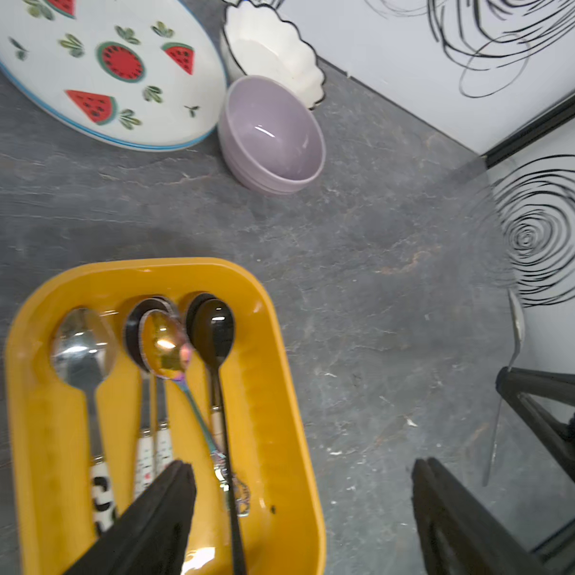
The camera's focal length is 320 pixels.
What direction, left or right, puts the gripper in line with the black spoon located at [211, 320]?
From what I can see, left.

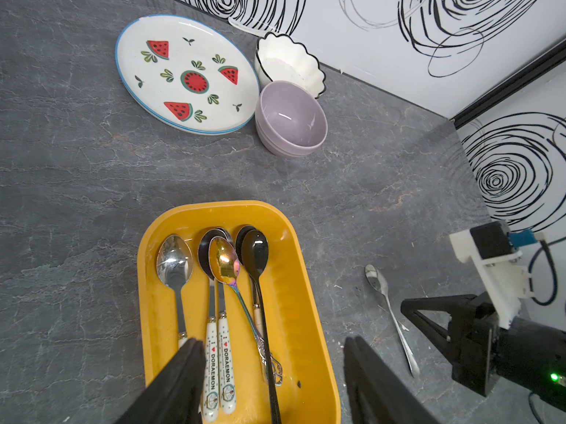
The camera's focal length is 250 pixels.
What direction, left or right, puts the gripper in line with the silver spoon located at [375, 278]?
From what I can see, right.

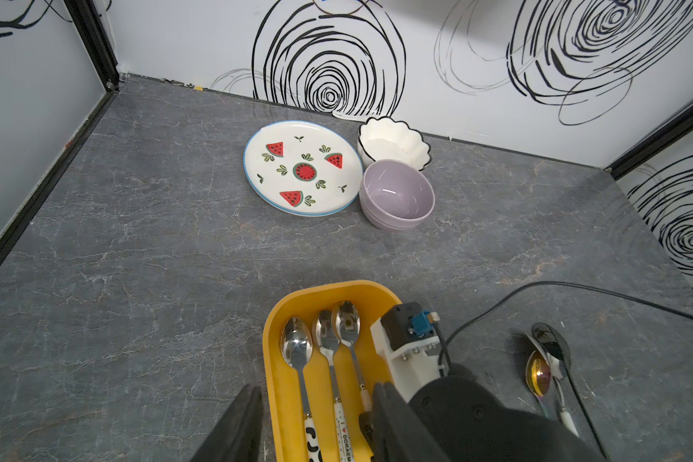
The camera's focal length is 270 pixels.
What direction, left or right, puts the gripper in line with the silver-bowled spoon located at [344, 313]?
From what I can see, right.

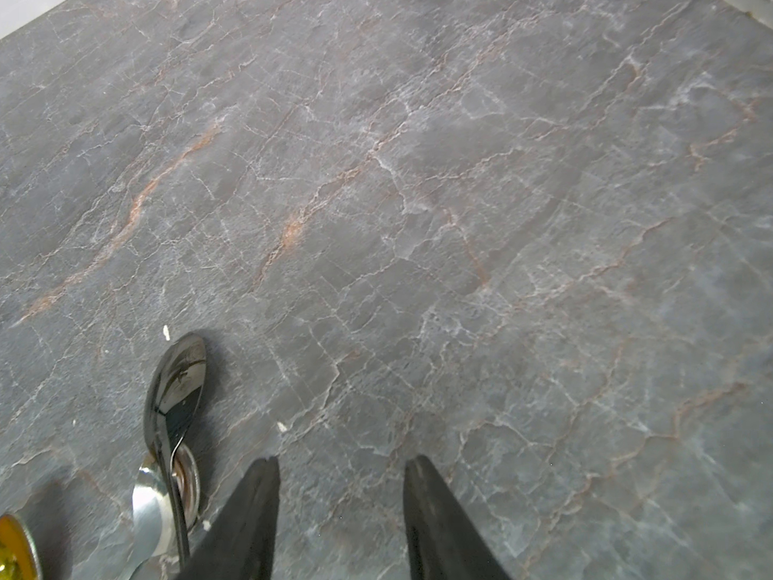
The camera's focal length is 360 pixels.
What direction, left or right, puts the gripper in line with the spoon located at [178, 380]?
From what I can see, left.

